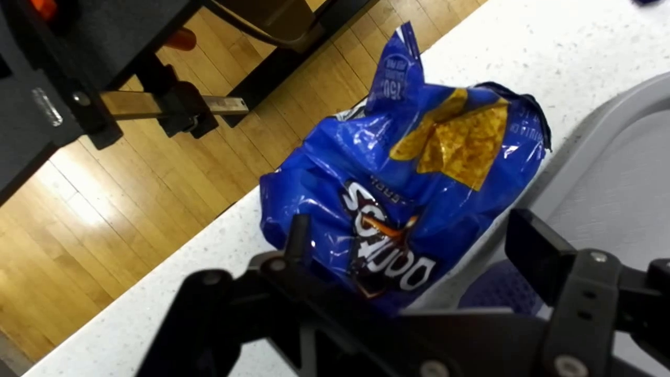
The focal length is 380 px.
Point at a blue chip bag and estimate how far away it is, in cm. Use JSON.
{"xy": [408, 169], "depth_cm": 16.1}
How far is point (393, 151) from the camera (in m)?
0.153
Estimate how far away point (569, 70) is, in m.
0.198
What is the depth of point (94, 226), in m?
1.186
